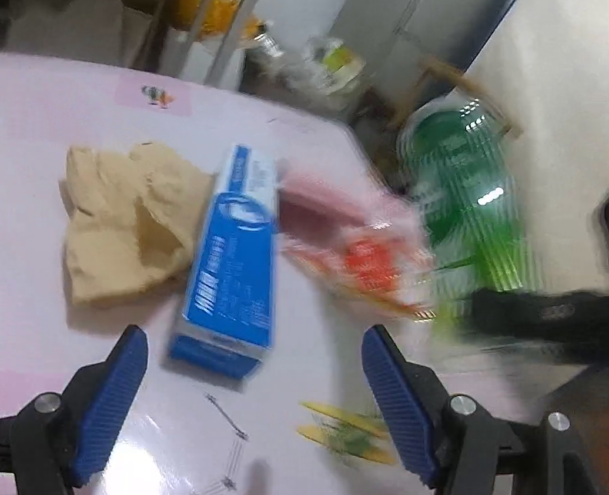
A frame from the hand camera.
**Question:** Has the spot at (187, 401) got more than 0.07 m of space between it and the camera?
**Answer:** Yes.

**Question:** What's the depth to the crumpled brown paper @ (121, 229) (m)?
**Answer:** Around 0.210 m.

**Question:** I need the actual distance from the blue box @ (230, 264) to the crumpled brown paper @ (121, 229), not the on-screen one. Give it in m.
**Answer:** Around 0.077 m.

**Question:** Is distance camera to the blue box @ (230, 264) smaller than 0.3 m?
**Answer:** Yes.

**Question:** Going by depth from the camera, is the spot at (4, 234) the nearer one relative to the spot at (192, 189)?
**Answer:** Yes.

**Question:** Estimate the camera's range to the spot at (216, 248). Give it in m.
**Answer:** Around 0.207 m.

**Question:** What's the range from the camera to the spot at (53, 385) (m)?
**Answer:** Around 0.136 m.

